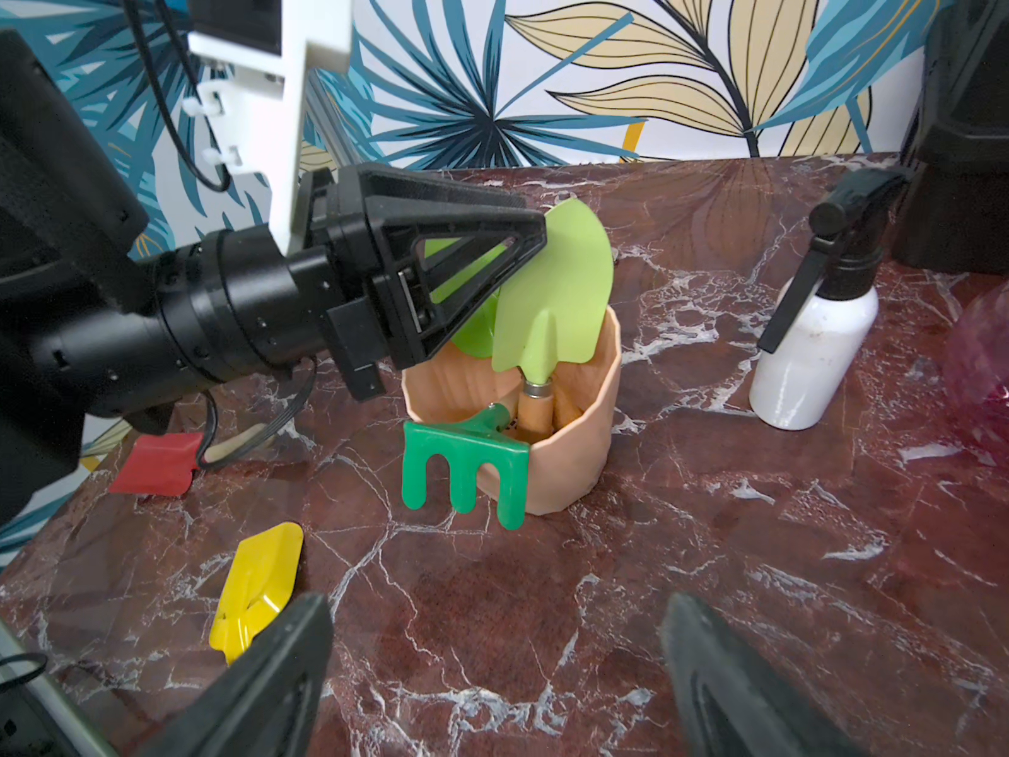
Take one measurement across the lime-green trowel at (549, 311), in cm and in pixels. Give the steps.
Actual span: about 13.0 cm
Opposite edges: (517, 421), (582, 203)
Apparent span = sqrt((582 - 517)^2 + (421 - 203)^2) = 227 px
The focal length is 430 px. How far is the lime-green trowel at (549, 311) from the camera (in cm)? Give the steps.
Depth = focal length * actual span / apparent span = 430 * 13.0 / 227 = 24.6 cm
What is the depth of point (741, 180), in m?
0.487
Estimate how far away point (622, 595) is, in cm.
27.8
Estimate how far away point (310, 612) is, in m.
0.089
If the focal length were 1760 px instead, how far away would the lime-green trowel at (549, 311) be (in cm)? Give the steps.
Depth = focal length * actual span / apparent span = 1760 * 13.0 / 227 = 100.8 cm
